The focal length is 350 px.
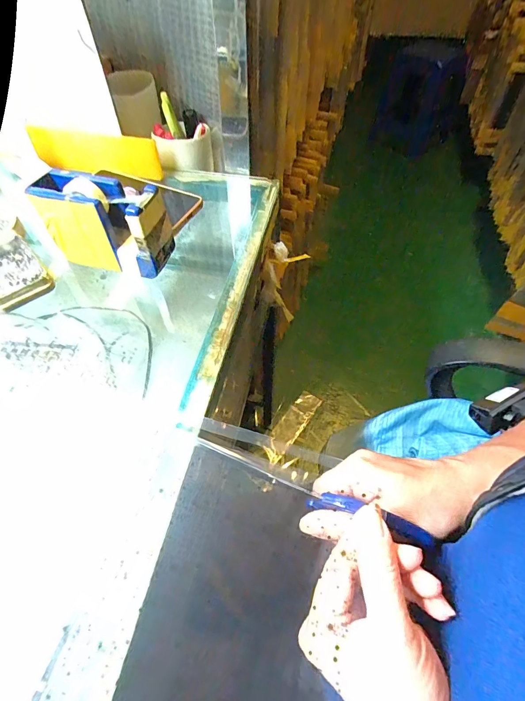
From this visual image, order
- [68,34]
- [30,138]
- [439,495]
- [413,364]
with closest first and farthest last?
[439,495] < [68,34] < [30,138] < [413,364]

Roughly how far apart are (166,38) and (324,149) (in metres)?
0.876

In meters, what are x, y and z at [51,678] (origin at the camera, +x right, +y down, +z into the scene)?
(-0.114, 0.177, 0.190)

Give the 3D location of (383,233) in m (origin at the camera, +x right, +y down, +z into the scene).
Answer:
(0.528, -0.509, 1.529)

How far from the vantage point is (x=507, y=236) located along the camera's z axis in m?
1.308

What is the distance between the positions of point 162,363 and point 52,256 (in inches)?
8.74

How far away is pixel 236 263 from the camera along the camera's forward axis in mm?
392

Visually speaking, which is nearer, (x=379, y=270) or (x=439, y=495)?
(x=439, y=495)

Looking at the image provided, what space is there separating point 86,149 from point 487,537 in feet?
1.986

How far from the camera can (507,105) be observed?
183.0 centimetres

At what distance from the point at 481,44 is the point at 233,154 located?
198.9 cm

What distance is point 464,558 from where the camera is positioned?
8.07 inches

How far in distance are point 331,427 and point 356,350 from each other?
29.2cm

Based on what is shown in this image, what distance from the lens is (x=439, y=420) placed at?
20.09 inches

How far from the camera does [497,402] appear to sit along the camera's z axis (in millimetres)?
349

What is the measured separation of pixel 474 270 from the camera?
1421mm

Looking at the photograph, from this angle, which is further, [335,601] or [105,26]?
[105,26]

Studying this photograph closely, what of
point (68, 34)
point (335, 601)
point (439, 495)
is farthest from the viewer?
point (68, 34)

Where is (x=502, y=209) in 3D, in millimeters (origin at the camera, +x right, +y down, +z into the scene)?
(912, -536, 1336)

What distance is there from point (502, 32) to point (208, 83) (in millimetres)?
1928

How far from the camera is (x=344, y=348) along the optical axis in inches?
48.22

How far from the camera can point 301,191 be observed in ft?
3.460
